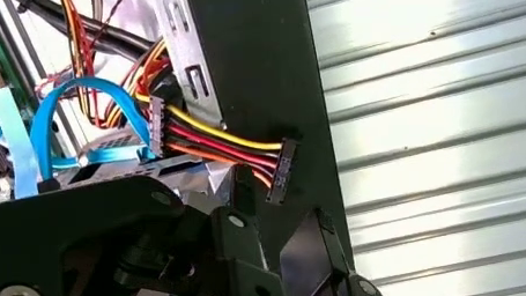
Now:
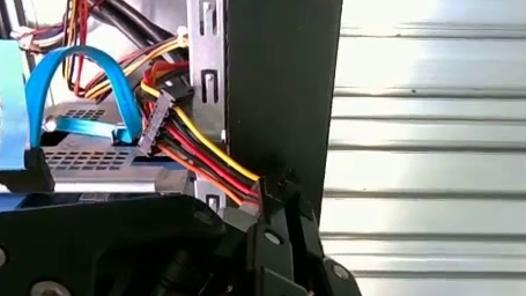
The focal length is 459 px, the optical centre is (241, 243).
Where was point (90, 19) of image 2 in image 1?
[98, 54]
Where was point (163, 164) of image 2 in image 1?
[188, 170]
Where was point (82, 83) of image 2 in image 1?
[100, 115]
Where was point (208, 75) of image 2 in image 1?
[193, 72]
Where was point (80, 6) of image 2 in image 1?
[81, 44]
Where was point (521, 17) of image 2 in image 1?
out of view
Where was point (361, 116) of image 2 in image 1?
[382, 74]
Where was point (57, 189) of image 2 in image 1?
hidden
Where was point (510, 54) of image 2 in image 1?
out of view
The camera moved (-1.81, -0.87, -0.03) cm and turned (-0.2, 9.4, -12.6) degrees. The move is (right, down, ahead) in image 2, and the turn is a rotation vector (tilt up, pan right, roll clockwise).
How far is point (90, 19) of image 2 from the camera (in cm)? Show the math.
Match in image 1: (98, 54)
Lens distortion: small
With the camera's turn undone = (98, 54) rotated by (0.2, -9.4, 12.6) degrees = (60, 4)
Parallax in x = 60 - 90 = -30 px
Pixels from centre = 60 - 241 = -181 px
Depth = (focal length * move right - pixels from centre * move ahead) / parallax = (459 * (-1.81) - (-181) * (-0.03)) / (-30) = (-830.79 - 5.43) / (-30) = -836.22 / (-30) = 27.9 cm
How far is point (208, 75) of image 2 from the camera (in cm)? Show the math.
Match in image 1: (193, 72)
Lens distortion: small
With the camera's turn undone = (193, 72) rotated by (0.2, -9.4, 12.6) degrees = (156, 51)
Parallax in x = 156 - 208 = -52 px
Pixels from centre = 156 - 241 = -85 px
Depth = (focal length * move right - pixels from centre * move ahead) / parallax = (459 * (-1.81) - (-85) * (-0.03)) / (-52) = (-830.79 - 2.55) / (-52) = -833.34 / (-52) = 16.0 cm
